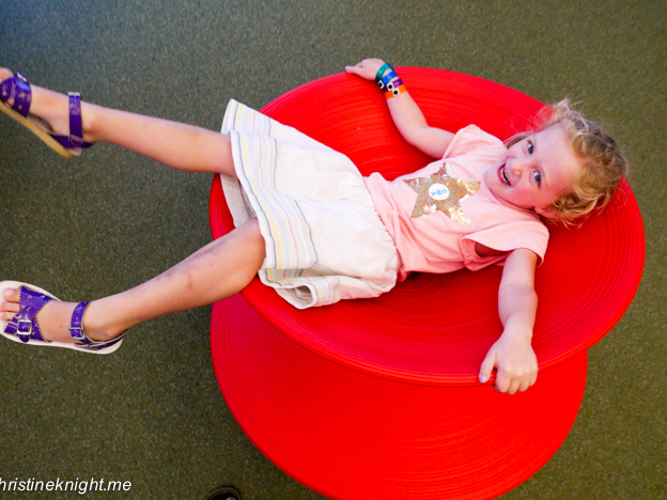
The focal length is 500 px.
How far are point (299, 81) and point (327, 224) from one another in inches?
37.6

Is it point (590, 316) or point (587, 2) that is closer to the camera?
point (590, 316)

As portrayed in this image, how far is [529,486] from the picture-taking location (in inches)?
50.2

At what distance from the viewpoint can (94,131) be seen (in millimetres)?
1076

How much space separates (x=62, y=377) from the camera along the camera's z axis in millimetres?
1328

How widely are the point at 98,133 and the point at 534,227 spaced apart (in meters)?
0.97

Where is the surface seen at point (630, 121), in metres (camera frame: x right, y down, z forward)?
(1.06, -0.46, 1.77)

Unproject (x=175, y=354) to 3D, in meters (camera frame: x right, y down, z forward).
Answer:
(-0.43, 0.29, 1.37)

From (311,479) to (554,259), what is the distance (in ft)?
2.36

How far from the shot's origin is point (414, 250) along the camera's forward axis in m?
1.15

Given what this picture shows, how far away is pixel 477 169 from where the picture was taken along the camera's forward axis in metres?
1.17

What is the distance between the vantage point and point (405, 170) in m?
1.34

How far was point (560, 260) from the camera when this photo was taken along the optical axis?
1054 millimetres

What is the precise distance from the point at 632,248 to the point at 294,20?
4.79 ft

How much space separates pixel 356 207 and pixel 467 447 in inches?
23.7

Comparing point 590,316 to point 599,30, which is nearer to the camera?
point 590,316

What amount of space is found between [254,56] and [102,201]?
29.4 inches

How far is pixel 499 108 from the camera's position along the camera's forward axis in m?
1.23

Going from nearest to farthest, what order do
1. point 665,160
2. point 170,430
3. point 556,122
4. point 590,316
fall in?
point 590,316, point 556,122, point 170,430, point 665,160

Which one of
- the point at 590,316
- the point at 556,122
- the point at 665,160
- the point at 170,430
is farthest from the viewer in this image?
the point at 665,160

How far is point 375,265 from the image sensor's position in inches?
41.1

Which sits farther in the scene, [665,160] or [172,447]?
[665,160]

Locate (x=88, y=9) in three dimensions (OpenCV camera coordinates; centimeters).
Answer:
(-91, -89, 185)
